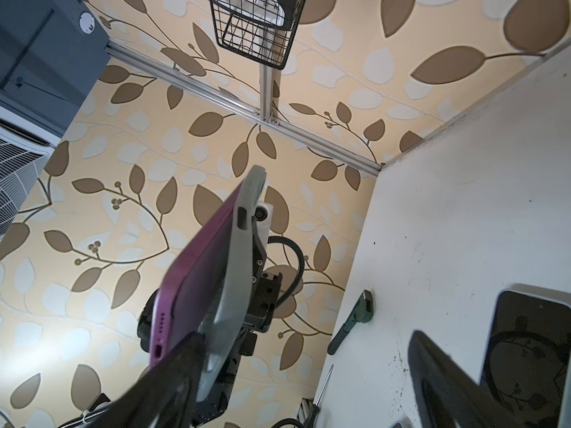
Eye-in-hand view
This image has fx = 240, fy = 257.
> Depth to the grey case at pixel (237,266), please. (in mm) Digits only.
115
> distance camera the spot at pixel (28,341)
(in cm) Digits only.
70
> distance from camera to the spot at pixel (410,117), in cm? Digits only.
55
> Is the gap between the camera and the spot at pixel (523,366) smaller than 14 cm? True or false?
False
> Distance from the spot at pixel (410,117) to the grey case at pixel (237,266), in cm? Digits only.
59
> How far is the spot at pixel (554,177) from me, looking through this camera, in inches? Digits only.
9
